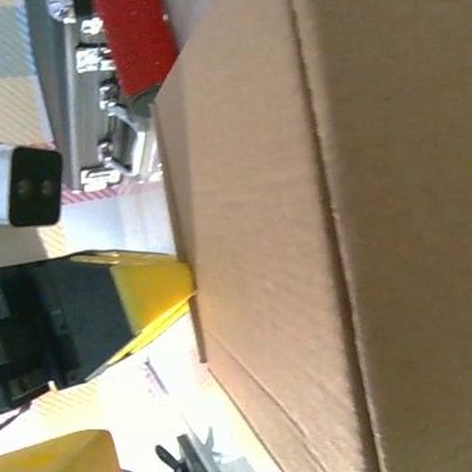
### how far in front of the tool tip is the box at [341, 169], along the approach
2.0cm in the pointing direction.

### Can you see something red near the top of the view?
Yes, something red is there.

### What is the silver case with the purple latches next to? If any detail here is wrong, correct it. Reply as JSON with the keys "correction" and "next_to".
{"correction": "the latches are silver, not purple", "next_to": "a bright red object"}

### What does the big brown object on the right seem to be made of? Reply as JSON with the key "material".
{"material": "cardboard"}

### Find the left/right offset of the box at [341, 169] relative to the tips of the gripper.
Best guess: 0.4cm right.

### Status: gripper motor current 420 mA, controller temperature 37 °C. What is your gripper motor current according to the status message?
420 mA

